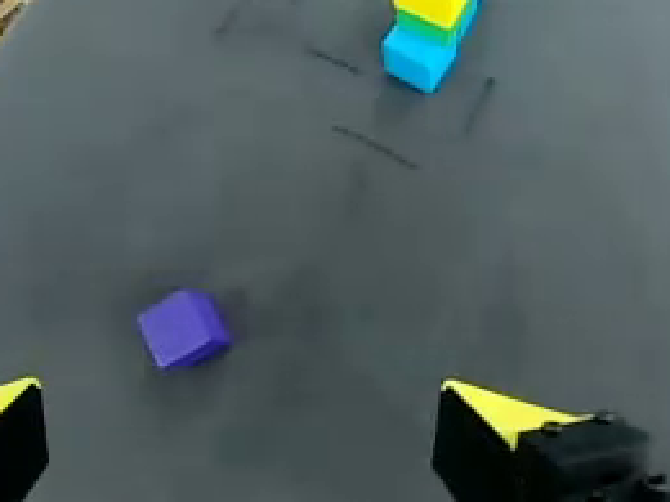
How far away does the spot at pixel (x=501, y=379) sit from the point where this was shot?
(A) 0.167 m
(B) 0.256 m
(B)
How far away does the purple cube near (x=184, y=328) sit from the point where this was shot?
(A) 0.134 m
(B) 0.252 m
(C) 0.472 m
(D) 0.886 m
(B)
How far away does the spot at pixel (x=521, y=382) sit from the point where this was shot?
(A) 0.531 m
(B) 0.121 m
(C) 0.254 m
(C)
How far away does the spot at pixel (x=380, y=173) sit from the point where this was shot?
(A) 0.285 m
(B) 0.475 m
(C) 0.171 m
(A)
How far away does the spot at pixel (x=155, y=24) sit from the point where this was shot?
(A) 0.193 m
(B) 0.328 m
(B)
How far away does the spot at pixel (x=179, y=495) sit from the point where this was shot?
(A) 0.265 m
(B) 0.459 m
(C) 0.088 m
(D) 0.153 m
(A)
